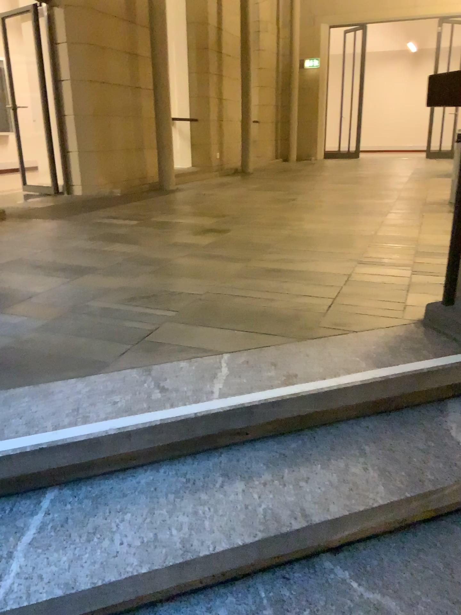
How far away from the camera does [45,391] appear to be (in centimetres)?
156

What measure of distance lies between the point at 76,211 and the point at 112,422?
3.95m

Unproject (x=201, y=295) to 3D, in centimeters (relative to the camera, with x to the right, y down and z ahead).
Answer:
(-13, -2, 241)

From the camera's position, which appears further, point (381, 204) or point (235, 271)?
point (381, 204)

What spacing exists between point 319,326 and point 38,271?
66.6 inches

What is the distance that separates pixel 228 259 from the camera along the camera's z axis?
307 cm

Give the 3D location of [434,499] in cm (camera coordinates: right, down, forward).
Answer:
(54, 53, 136)

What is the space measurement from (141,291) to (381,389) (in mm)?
1312

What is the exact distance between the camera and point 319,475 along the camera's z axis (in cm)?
139

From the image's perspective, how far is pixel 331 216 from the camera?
4.50 m

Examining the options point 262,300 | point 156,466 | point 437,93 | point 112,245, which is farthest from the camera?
point 112,245

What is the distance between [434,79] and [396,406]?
3.94ft

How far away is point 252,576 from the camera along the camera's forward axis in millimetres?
1273

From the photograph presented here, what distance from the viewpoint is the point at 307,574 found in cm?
128

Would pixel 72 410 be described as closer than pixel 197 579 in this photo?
No

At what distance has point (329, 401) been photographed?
1.56 metres

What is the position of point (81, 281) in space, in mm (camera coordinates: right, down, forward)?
(-777, -103, 2688)

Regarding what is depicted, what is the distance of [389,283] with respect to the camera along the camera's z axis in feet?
8.43

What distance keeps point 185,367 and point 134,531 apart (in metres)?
0.59

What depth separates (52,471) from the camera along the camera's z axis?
53.0 inches

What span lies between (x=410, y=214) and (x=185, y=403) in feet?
11.9

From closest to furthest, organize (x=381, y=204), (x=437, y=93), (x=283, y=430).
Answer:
1. (x=283, y=430)
2. (x=437, y=93)
3. (x=381, y=204)

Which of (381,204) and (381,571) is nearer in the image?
(381,571)
